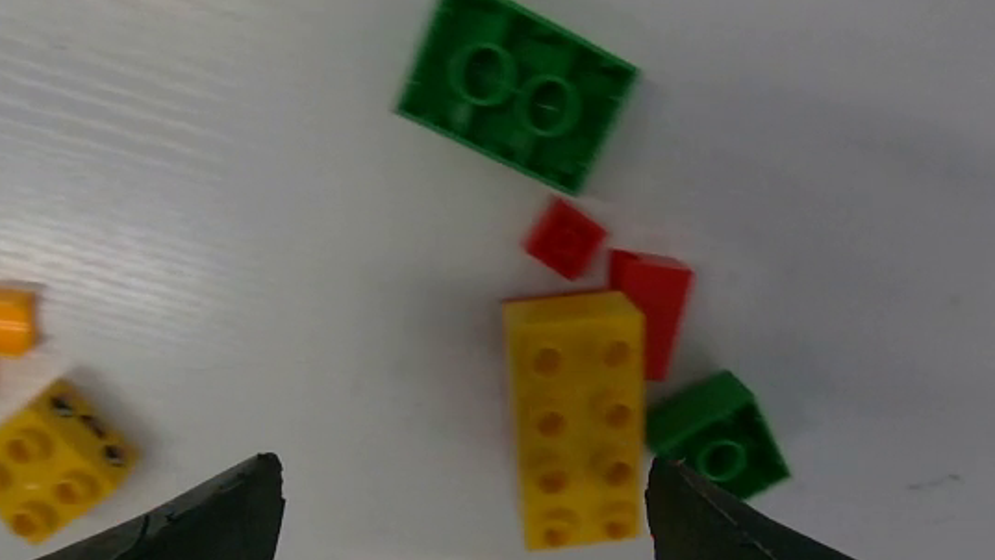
**Question:** How far off is the yellow long brick at (573, 416) from whoever took this picture? Tell me briefly.
**Answer:** Roughly 17.7cm from the viewpoint.

**Question:** Sideways, where's the yellow long brick at (573, 416) compared to the fingertips? Tell me briefly.
**Answer:** Close to 2.6cm right.

**Question:** How far forward is the small green brick at (716, 436), measured from the fingertips along where the gripper points? Tell me briefly.
**Answer:** Around 3.8cm forward.

**Question:** What is the fingertip distance to the yellow square brick at (43, 460)? Tell me briefly.
**Answer:** Close to 12.0cm.

**Question:** Should the end effector go left or right so it's aligned with the small green brick at (716, 436)? Tell me briefly.
**Answer:** Right!

